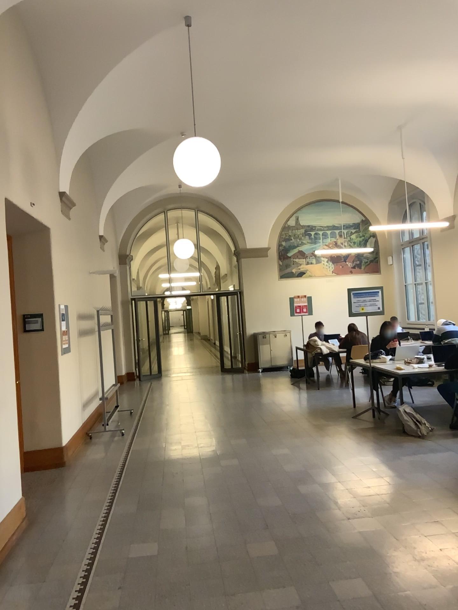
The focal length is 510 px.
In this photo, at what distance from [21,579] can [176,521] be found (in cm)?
114

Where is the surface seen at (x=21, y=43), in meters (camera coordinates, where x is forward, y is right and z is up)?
(4.89, -1.99, 2.46)

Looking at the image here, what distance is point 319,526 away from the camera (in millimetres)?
3611

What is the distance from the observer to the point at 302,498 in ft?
13.7

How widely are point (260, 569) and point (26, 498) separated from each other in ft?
7.89

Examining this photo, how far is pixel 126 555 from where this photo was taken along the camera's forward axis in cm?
338

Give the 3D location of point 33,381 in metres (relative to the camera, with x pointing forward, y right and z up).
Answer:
(4.89, -1.87, -0.80)

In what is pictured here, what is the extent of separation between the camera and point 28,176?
15.6 ft

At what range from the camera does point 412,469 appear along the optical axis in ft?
15.4

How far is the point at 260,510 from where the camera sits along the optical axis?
398 centimetres

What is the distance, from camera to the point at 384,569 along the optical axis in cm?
301

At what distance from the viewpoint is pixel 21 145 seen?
4.59 m

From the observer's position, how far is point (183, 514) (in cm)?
399

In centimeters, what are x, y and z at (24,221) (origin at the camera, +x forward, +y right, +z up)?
(478, -192, 72)

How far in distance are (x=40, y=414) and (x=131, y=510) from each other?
1.48 metres
